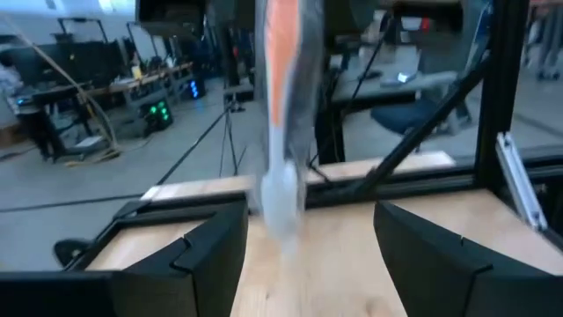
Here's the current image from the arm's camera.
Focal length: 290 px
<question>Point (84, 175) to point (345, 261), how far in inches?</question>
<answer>approx. 150.2 in</answer>
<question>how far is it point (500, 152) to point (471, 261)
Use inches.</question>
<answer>approx. 20.1 in</answer>
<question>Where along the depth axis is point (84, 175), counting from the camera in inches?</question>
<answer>approx. 131.6 in</answer>
